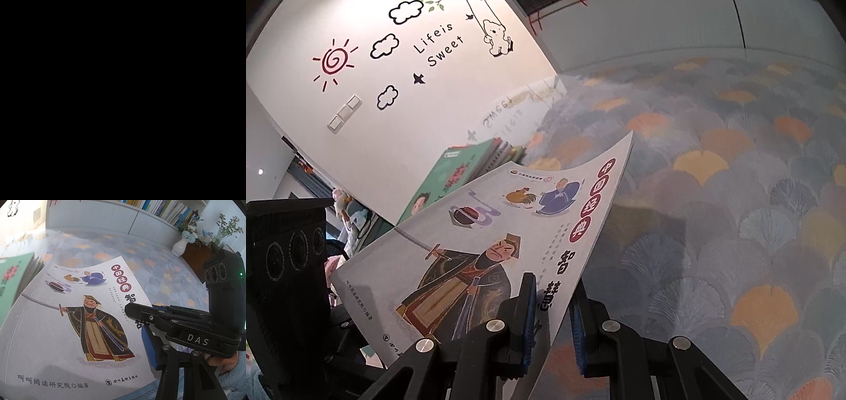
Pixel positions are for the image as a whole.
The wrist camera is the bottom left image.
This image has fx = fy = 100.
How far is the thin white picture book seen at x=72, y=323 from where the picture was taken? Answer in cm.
Approximately 11.7 cm
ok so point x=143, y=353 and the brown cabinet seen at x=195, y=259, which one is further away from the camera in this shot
The brown cabinet seen at x=195, y=259
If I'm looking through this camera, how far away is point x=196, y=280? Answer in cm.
Approximately 55.8 cm
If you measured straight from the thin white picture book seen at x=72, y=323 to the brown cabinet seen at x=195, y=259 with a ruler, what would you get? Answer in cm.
Approximately 87.7 cm
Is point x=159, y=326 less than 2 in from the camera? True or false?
False
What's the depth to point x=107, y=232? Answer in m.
Approximately 0.454 m
